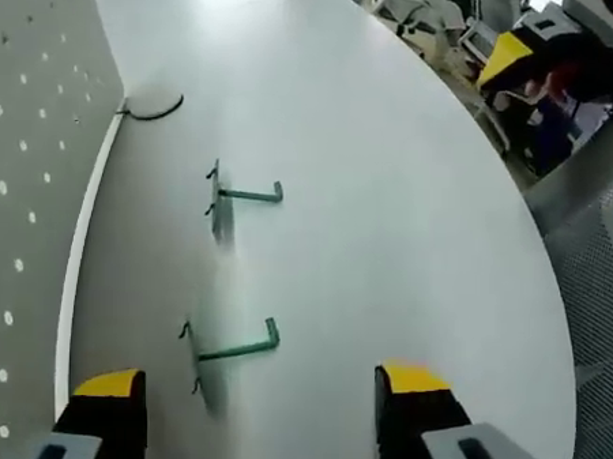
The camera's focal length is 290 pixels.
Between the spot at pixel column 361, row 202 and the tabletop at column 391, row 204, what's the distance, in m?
0.021
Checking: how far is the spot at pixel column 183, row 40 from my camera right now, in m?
0.289
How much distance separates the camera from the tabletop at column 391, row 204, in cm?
18.3
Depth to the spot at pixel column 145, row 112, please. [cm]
20.4
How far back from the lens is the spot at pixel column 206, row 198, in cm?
16.8
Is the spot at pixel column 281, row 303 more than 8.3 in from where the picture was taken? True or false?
False
